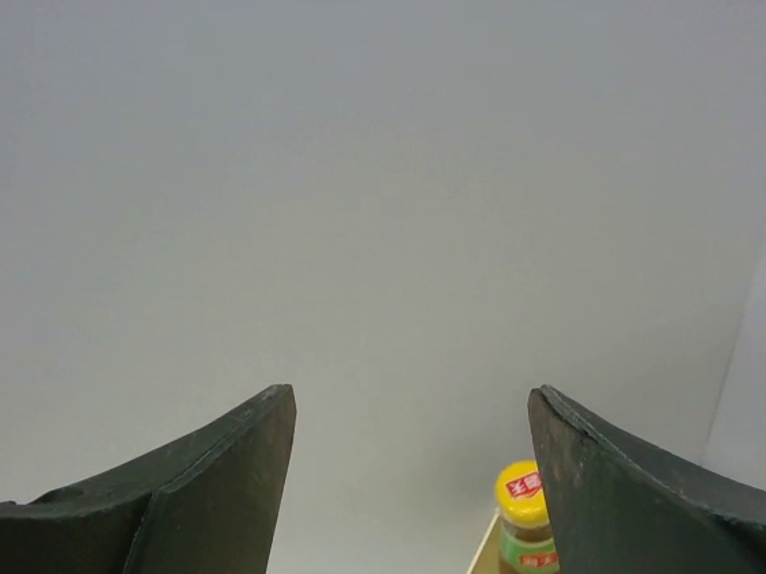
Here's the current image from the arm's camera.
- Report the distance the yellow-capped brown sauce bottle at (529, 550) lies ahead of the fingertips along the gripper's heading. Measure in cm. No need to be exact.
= 1
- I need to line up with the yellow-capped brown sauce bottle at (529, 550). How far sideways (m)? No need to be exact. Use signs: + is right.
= 0.06
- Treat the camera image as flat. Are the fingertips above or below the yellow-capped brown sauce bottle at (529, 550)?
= above
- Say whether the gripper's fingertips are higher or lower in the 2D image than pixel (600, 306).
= lower
